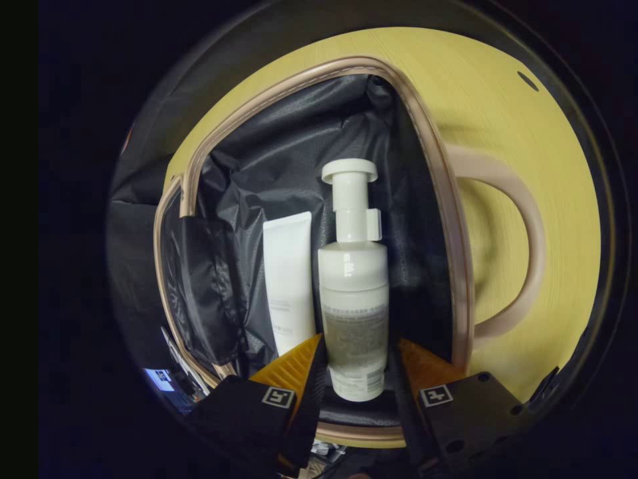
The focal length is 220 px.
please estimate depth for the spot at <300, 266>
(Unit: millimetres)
195 millimetres
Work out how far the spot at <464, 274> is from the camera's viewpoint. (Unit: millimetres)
84 millimetres
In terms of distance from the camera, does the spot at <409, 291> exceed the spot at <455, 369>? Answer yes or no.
Yes
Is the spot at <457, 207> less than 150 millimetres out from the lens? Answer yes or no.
Yes
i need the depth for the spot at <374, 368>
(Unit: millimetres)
101 millimetres
